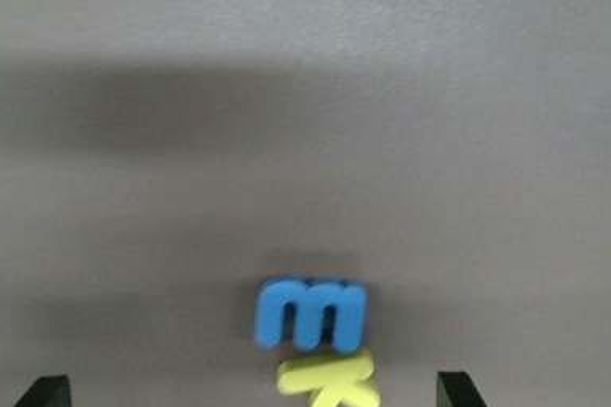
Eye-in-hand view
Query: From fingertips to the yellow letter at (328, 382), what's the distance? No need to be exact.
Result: From the fingertips, the distance to the yellow letter at (328, 382) comes to 0.06 m.
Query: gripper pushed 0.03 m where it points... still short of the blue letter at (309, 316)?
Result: Yes
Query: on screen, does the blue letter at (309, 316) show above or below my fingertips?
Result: In the camera image, the blue letter at (309, 316) is above the fingertips.
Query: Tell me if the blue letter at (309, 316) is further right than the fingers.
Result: Yes
